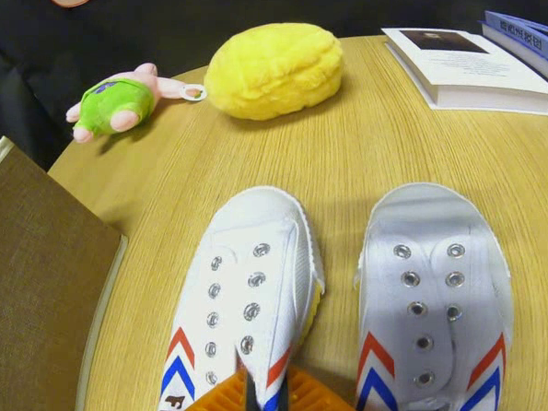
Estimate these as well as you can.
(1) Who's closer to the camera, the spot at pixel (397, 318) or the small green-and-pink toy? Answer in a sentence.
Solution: Between the spot at pixel (397, 318) and the small green-and-pink toy, the lens is nearest to the spot at pixel (397, 318).
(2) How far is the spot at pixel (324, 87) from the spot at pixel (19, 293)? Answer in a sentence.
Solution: The direct distance between the spot at pixel (324, 87) and the spot at pixel (19, 293) works out to 0.336 meters.
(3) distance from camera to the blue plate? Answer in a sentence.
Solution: This image doesn't seem to have a blue plate in it.
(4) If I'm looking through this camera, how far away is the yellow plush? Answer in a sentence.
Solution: The camera is separated from the yellow plush by 0.257 meters.
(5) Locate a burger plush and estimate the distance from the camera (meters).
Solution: I don't see the burger plush anywhere in the frame.
